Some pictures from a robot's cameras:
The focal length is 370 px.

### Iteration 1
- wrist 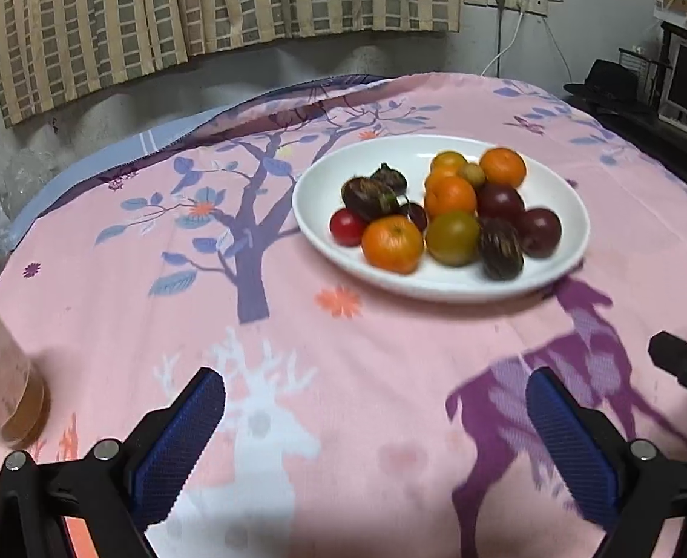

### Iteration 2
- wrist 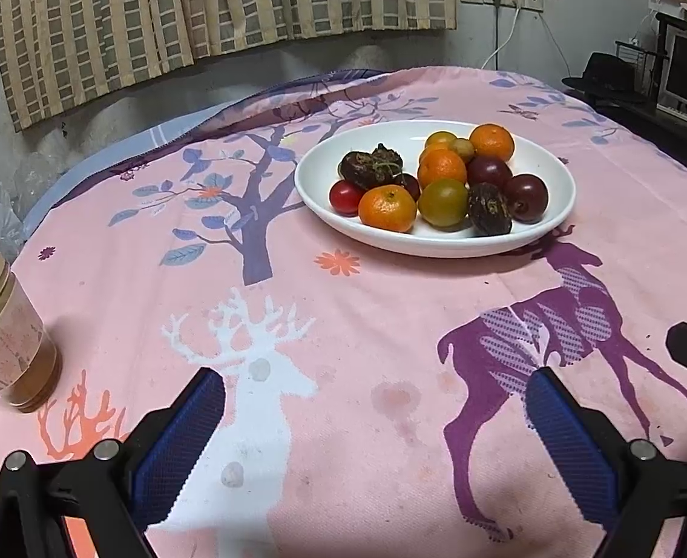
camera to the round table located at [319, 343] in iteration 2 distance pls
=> 8.7in or so.
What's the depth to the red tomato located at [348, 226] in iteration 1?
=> 10.9in from the camera.
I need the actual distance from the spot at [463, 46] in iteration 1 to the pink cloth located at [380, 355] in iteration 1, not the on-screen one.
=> I'd say 45.5in.
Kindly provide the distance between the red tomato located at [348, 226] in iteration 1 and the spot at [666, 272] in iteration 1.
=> Around 11.3in.
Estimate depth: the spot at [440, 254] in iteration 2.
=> The spot at [440, 254] in iteration 2 sits about 9.5in away.
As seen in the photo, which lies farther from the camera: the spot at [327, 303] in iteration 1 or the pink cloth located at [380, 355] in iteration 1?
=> Farther: the spot at [327, 303] in iteration 1
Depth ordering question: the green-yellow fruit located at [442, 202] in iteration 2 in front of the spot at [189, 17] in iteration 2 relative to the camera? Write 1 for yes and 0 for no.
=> 1
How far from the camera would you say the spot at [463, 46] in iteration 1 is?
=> Estimated at 38.8in.
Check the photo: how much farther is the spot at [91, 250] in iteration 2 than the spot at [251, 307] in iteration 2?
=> 3.0in more distance.
